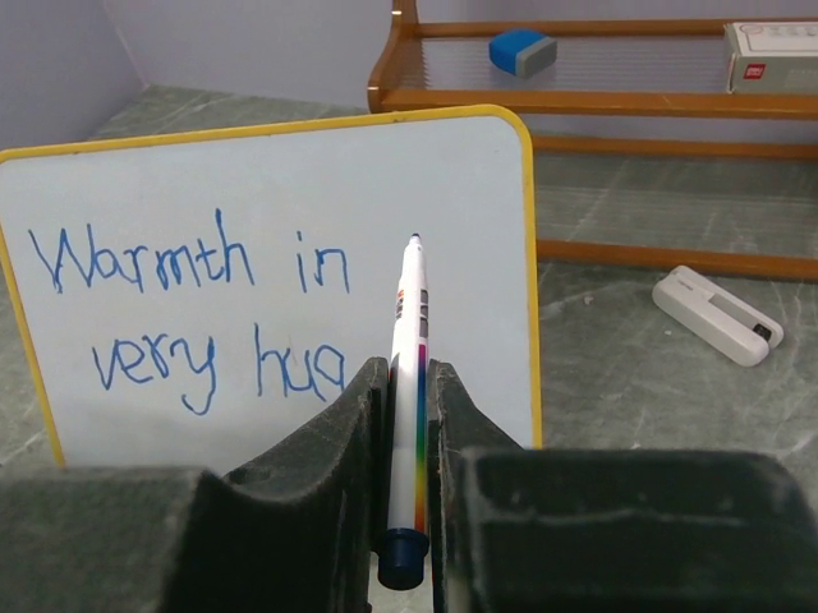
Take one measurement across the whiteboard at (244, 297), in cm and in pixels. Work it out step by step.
Real size ~ 34.4 cm
Edges: (17, 317), (534, 273)
Size in pixels = sqrt((534 - 17)**2 + (317 - 273)**2) = 519 px
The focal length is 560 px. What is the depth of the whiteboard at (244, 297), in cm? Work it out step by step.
Depth = focal length * real size / size in pixels = 560 * 34.4 / 519 = 37.1 cm
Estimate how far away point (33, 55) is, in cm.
75.7
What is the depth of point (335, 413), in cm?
10.7
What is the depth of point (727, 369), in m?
0.461
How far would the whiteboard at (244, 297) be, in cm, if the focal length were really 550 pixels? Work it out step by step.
Depth = focal length * real size / size in pixels = 550 * 34.4 / 519 = 36.5 cm
